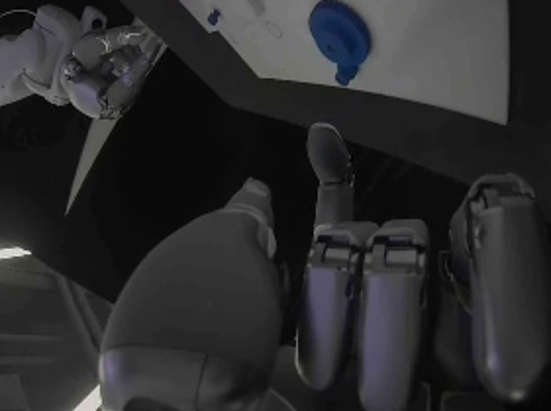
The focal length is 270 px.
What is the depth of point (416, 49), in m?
0.195
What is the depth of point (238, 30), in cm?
35.9
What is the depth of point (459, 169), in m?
0.304
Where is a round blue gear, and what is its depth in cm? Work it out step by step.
Location: (340, 34)
Edges: (322, 1), (358, 66)
Size in the image = √((358 - 322)² + (66 - 1)²) = 74 px
Physical size ≈ 6.0 cm
Depth = focal length · physical size / size in the image = 270 · 6.0 / 74 = 21.9 cm
